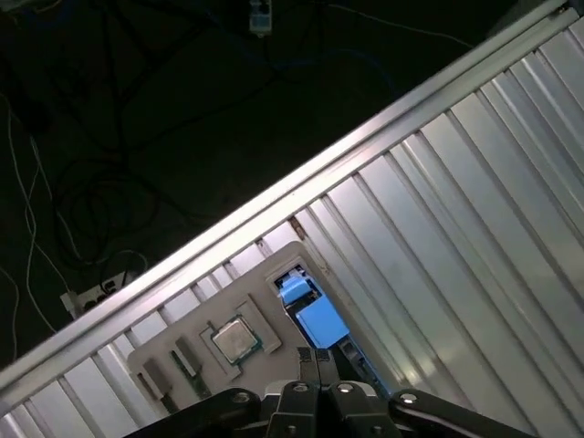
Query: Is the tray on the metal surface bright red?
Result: No, the tray is grey.
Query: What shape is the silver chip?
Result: It is roughly square.
Query: Estimate the camera's range to the grey tray at (x=256, y=306). [inches] No need to be exact.
Result: 14 inches.
Query: I'd like to know which is nearer the camera: the processor chip at (x=235, y=340) or the spot at (x=319, y=319).
Result: The spot at (x=319, y=319).
Query: What's the as-the-crow-flies distance from the grey tray at (x=256, y=306) to the spot at (x=319, y=319) in inches? No need to be exact.
Result: 6 inches.
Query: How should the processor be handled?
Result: Hold it gently by its edges and avoid touching its contacts.
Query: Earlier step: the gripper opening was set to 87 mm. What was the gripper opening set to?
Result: The gripper opening was set to 87 mm.
